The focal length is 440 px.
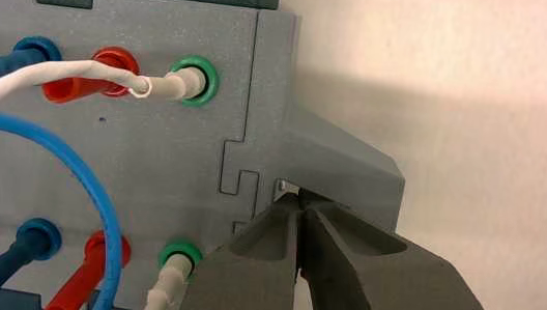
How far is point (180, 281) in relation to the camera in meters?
0.124

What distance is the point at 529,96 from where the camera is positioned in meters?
0.195

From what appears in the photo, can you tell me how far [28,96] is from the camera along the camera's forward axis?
12.3 cm

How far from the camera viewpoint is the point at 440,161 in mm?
208

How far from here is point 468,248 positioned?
22.0cm

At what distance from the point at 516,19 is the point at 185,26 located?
0.149 m

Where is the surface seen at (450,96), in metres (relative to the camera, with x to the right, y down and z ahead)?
(0.080, -0.027, 0.198)

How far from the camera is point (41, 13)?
114mm

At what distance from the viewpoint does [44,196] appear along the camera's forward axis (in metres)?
0.132

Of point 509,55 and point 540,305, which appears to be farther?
point 540,305

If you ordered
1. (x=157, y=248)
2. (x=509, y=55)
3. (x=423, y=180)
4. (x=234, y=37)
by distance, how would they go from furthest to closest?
(x=423, y=180)
(x=509, y=55)
(x=157, y=248)
(x=234, y=37)

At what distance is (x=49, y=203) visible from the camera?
132mm

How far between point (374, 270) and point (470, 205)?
5.93 inches

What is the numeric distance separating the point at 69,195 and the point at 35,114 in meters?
0.025

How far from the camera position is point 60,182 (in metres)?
0.129

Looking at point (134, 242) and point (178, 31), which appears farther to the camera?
point (134, 242)

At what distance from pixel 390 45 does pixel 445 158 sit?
6.0cm

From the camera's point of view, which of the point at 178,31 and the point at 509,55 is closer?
the point at 178,31

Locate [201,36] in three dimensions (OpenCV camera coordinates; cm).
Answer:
(-1.9, -3.1, 11.1)

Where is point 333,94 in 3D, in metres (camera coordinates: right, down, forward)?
(0.028, -0.028, 0.204)

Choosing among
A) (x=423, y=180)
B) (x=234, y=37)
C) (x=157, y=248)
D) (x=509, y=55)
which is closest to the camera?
(x=234, y=37)

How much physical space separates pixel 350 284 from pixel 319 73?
133 millimetres
